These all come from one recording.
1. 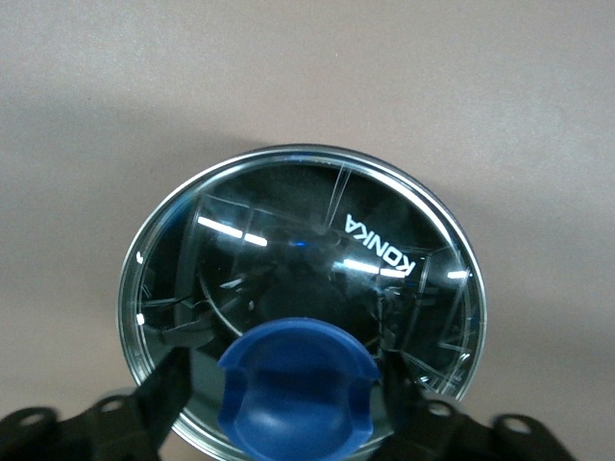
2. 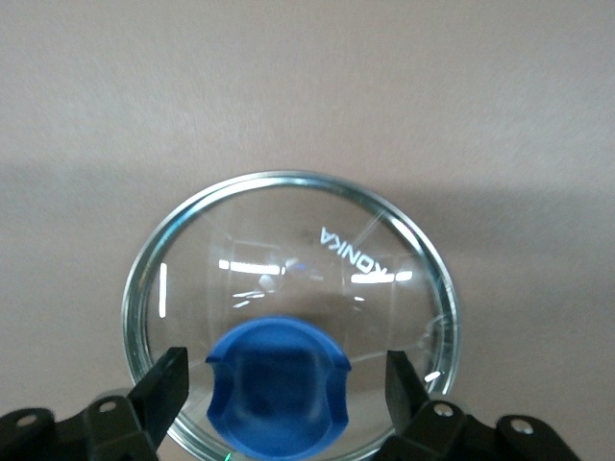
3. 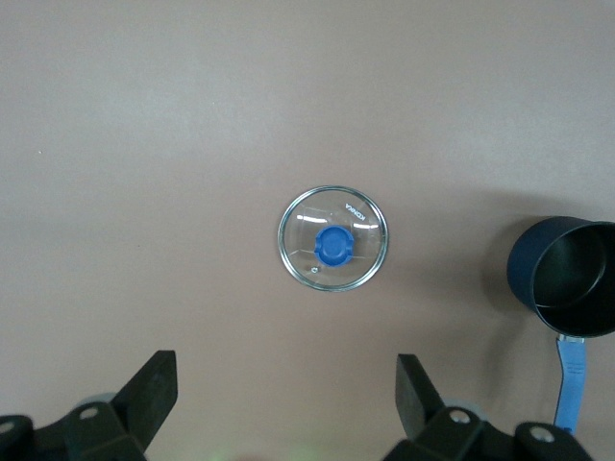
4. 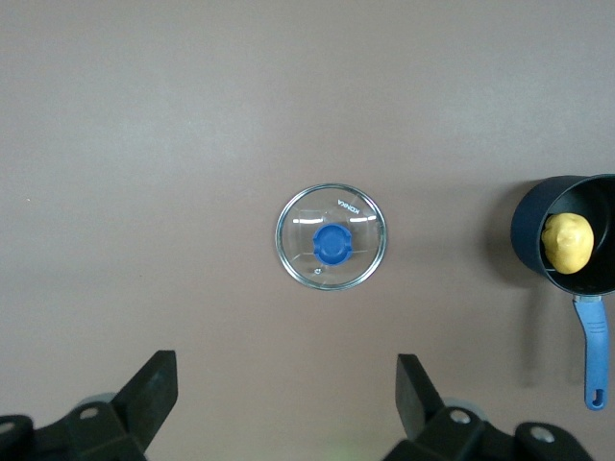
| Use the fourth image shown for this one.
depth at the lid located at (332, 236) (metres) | 0.523 |
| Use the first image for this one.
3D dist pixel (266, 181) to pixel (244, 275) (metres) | 0.054 |
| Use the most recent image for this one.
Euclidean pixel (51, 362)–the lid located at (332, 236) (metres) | 0.536 |
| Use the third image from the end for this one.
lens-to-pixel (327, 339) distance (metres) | 0.145 |
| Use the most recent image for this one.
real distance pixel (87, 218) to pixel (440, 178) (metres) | 0.557 |
